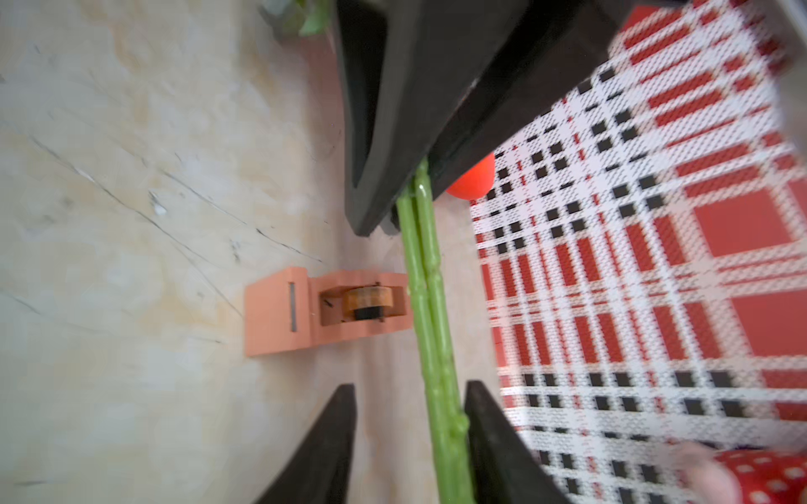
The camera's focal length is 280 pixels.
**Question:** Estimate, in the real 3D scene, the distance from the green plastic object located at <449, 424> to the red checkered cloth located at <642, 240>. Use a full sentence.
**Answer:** The green plastic object located at <449, 424> and the red checkered cloth located at <642, 240> are 48.5cm apart.

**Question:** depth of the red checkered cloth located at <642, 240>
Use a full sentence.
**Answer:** The red checkered cloth located at <642, 240> appears at a camera distance of 41.6cm.

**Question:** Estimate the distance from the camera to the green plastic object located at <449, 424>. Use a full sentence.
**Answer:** As far as I can tell, the green plastic object located at <449, 424> is 7.1cm from the camera.

